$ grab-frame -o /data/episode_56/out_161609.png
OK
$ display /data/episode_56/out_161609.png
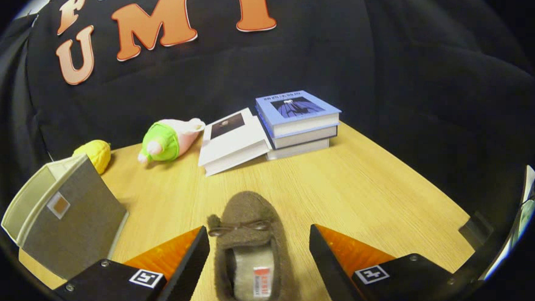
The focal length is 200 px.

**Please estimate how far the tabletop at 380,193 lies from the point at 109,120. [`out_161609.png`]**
Approximately 102.4 cm.

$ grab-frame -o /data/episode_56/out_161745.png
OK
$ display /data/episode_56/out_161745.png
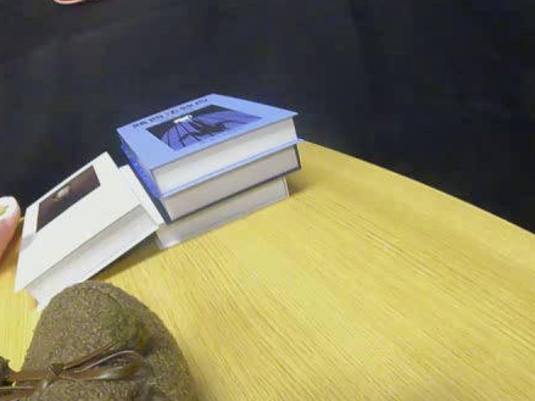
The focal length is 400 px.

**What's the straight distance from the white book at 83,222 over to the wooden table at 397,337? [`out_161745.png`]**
Looks like 33.5 cm.

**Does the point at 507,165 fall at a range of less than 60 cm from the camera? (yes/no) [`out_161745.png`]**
No

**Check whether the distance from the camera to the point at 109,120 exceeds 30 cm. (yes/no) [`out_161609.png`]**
Yes

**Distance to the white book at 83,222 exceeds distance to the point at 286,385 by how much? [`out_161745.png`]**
Depth difference is 17.4 cm.

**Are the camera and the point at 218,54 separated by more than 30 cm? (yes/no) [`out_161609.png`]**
Yes

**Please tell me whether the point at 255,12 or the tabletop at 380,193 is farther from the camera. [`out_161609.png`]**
It's the point at 255,12.

